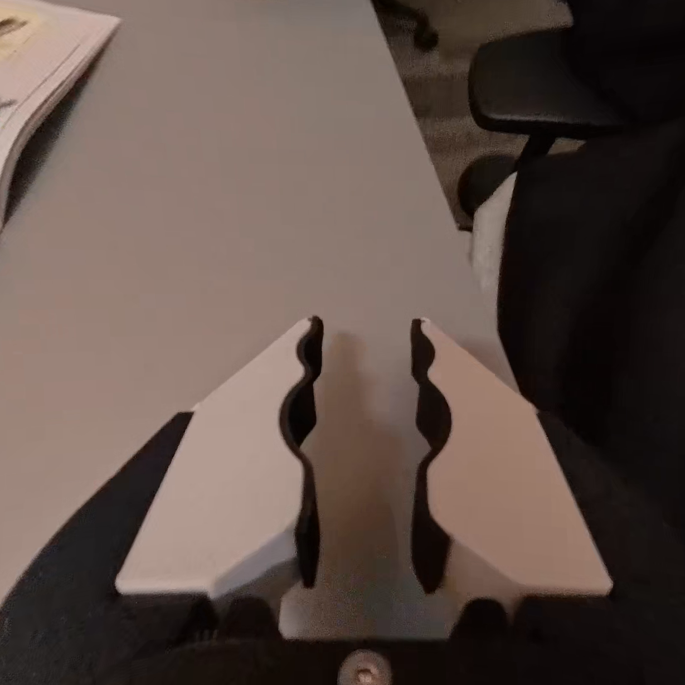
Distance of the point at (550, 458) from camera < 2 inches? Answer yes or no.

no

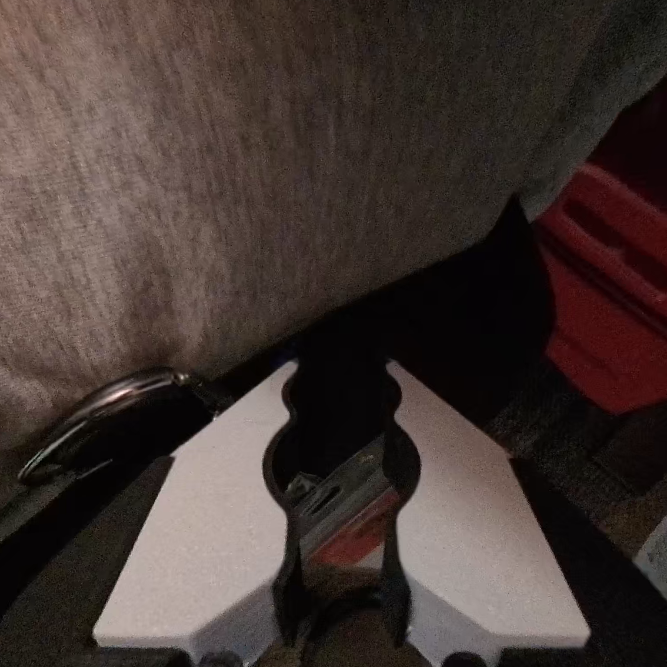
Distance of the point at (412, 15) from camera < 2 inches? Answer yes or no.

no

